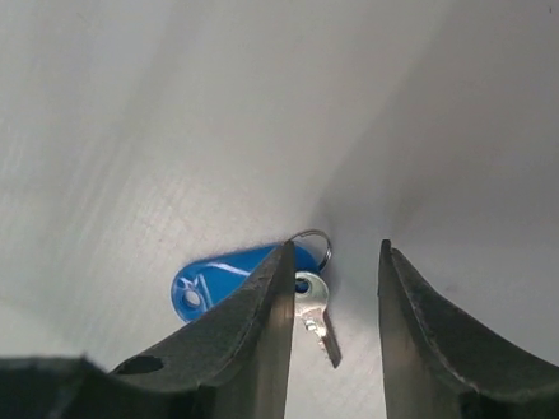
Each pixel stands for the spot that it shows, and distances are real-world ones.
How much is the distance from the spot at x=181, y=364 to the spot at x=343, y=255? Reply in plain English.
It comes to 9.2 cm.
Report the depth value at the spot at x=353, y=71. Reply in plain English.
15.1 cm or so.
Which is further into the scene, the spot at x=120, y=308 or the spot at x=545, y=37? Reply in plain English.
The spot at x=120, y=308, it's more distant.
